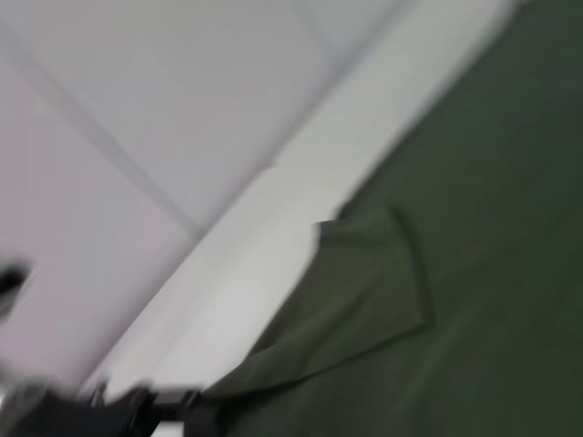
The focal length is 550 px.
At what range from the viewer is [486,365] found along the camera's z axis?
14.48 inches

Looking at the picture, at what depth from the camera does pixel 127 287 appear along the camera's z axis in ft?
2.82

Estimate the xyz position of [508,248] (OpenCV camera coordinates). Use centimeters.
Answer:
(16.4, 2.2, 42.9)

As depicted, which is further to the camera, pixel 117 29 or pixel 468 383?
pixel 117 29

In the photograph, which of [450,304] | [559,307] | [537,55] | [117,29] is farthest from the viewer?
[117,29]

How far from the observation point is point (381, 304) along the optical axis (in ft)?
1.57

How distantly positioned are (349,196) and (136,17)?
41.3 centimetres

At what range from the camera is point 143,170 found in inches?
32.97

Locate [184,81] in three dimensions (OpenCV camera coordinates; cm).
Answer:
(-17.2, -21.3, 84.9)

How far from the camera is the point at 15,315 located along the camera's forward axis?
0.78m

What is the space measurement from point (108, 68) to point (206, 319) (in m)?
0.38

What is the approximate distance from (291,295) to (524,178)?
253 millimetres

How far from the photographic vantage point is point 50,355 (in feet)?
2.68

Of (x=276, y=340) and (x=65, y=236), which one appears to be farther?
(x=65, y=236)

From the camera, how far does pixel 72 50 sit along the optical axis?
75.8cm

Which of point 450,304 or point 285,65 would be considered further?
point 285,65

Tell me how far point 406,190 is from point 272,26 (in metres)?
0.46

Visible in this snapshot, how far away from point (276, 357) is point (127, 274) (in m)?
0.42

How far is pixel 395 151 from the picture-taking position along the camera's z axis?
67.0 centimetres

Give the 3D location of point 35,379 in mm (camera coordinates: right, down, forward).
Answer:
(-378, 231, 808)

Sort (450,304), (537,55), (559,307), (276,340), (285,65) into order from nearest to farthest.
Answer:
1. (559,307)
2. (450,304)
3. (276,340)
4. (537,55)
5. (285,65)

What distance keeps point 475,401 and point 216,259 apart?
0.50 m

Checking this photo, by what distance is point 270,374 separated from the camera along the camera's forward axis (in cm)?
50.9
